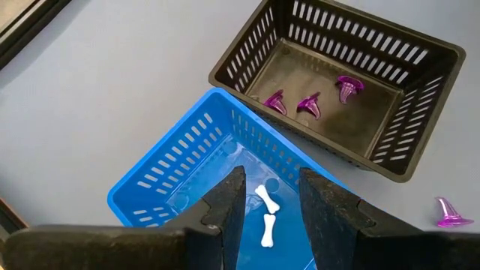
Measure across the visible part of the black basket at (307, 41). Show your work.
Real size ≈ 15.5 cm
Edge pixels: (241, 31), (436, 119)
Apparent size = sqrt((436 - 241)^2 + (119 - 31)^2) = 214 px
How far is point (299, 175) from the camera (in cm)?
10.1
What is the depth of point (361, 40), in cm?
20.6
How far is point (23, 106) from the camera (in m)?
0.264
